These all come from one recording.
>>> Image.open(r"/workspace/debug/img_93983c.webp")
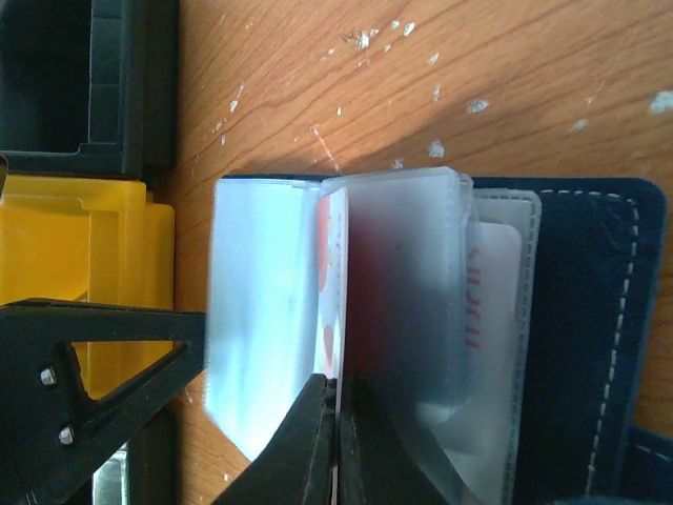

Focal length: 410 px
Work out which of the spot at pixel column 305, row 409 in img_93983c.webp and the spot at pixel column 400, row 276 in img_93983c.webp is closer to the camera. Depth-wise, of the spot at pixel column 305, row 409 in img_93983c.webp and the spot at pixel column 400, row 276 in img_93983c.webp, the nearer is the spot at pixel column 305, row 409 in img_93983c.webp.
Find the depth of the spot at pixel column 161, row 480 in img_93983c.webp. Relative to the camera, the spot at pixel column 161, row 480 in img_93983c.webp sits at a depth of 8.8 in.
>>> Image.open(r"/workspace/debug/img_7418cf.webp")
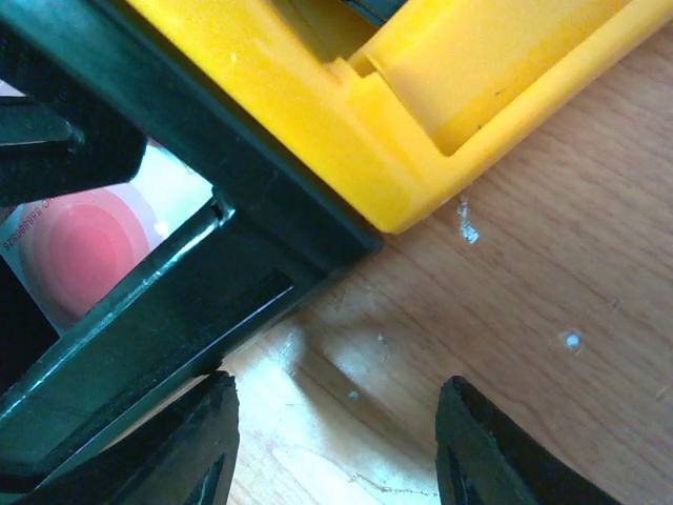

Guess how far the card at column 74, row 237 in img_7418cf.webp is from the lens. The camera depth at the card at column 74, row 237 in img_7418cf.webp is 4.4 in.
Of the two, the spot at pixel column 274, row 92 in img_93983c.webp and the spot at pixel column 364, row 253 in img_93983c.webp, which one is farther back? From the camera's viewpoint, the farther of the spot at pixel column 274, row 92 in img_93983c.webp and the spot at pixel column 364, row 253 in img_93983c.webp is the spot at pixel column 274, row 92 in img_93983c.webp.
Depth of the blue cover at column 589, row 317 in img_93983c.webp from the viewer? The blue cover at column 589, row 317 in img_93983c.webp is at a depth of 2.8 in.
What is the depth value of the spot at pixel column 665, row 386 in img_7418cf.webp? Looking through the camera, the spot at pixel column 665, row 386 in img_7418cf.webp is about 3.2 in away.
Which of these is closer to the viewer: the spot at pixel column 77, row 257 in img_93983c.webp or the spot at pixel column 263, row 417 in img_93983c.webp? Comparing how far the spot at pixel column 77, row 257 in img_93983c.webp and the spot at pixel column 263, row 417 in img_93983c.webp are from the camera, the nearer is the spot at pixel column 263, row 417 in img_93983c.webp.
